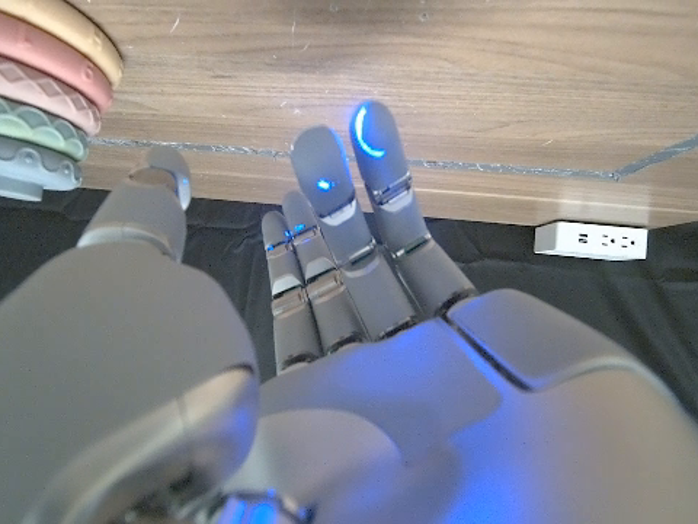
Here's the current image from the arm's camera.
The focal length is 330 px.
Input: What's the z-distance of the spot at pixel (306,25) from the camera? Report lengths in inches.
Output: ~6.8 inches
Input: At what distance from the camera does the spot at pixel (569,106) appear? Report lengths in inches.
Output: ~9.0 inches
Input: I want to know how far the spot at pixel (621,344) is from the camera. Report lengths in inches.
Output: ~22.3 inches
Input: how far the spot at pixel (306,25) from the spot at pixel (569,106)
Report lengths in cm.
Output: ~18.1 centimeters
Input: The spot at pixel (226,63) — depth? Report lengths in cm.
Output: ~21.2 centimeters
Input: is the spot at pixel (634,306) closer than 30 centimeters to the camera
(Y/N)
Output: N
